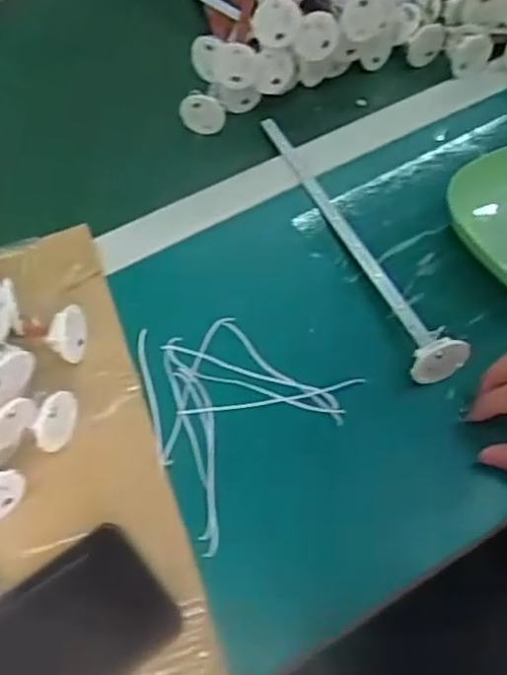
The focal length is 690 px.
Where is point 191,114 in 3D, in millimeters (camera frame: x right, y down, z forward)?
(-56, -201, 635)

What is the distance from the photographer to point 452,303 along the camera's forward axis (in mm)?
528

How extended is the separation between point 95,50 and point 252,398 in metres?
0.468

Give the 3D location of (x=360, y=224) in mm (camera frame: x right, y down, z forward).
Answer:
(85, -91, 568)

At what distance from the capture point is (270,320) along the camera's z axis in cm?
51.6

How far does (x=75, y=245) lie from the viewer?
53.6 centimetres

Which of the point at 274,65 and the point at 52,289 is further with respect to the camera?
the point at 274,65

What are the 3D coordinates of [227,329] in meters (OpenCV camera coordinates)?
(-0.019, -0.005, 0.501)

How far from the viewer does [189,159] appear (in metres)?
0.730

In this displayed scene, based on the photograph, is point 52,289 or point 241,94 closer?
point 52,289

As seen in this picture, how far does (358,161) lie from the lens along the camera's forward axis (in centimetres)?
61.6

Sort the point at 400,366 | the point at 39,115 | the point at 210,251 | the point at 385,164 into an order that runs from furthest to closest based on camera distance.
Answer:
the point at 39,115, the point at 385,164, the point at 210,251, the point at 400,366

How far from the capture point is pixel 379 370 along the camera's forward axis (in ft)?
1.590

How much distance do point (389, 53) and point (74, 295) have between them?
0.423 metres

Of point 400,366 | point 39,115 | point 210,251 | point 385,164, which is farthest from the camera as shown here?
point 39,115

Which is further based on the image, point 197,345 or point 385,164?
point 385,164

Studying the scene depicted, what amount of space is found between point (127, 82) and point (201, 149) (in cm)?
11.1

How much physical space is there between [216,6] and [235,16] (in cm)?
2.5

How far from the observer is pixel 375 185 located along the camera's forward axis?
593 mm

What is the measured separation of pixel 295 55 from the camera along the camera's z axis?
63.7 cm

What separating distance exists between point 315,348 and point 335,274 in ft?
0.242

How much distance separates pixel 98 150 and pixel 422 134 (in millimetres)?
335

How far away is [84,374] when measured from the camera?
46.4 centimetres
